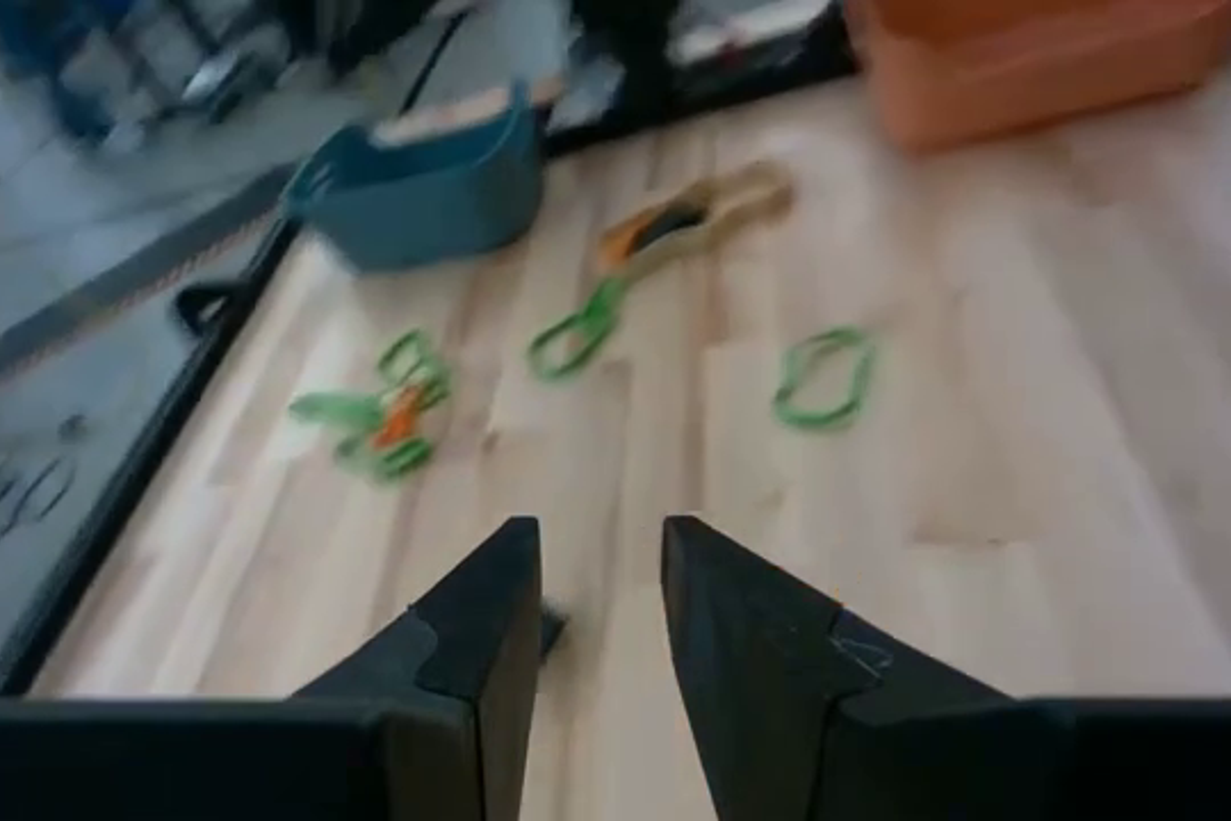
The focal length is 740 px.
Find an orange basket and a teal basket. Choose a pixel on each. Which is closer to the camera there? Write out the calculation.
Orange basket: pixel (988, 67), depth: about 43.1 cm
Teal basket: pixel (429, 201), depth: about 54.9 cm
Depths: 43.1 < 54.9
Answer: orange basket
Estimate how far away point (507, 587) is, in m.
0.080
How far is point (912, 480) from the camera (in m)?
0.331
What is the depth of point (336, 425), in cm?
50.8
